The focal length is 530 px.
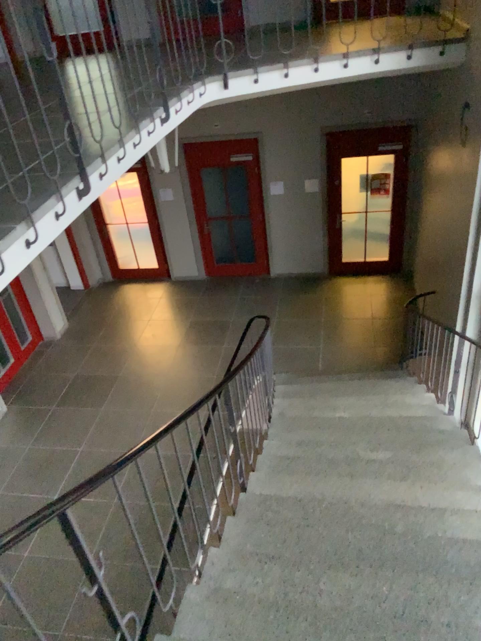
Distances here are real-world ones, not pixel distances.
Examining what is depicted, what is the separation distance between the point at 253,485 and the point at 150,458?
1541 millimetres

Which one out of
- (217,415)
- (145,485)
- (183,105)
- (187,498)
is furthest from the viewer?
(183,105)

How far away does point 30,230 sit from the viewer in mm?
2449

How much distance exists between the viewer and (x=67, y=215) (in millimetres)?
2736

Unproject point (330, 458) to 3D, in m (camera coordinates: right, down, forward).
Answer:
(0.66, 1.05, 3.82)

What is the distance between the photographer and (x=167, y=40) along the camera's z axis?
3.93 metres

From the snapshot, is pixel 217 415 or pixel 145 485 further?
pixel 217 415

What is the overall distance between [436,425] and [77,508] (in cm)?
375

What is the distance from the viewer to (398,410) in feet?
16.0

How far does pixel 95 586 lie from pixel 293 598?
1.03 metres

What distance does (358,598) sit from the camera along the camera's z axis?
7.40 feet

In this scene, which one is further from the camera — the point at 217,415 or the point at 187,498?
the point at 217,415

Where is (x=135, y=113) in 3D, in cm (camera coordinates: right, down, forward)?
(-69, -133, 351)

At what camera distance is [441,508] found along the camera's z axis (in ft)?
9.84

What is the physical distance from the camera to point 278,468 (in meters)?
3.66

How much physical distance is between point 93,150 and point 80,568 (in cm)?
235

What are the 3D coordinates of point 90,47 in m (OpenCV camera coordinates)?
(-0.80, -1.44, 2.85)

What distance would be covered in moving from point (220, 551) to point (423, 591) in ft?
3.13

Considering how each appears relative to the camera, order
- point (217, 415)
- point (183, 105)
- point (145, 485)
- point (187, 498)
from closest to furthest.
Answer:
point (145, 485)
point (187, 498)
point (217, 415)
point (183, 105)

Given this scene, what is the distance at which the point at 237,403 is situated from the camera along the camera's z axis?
3562 millimetres

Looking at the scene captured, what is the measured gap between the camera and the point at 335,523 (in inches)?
114

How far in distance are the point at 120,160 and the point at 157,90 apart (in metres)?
0.74
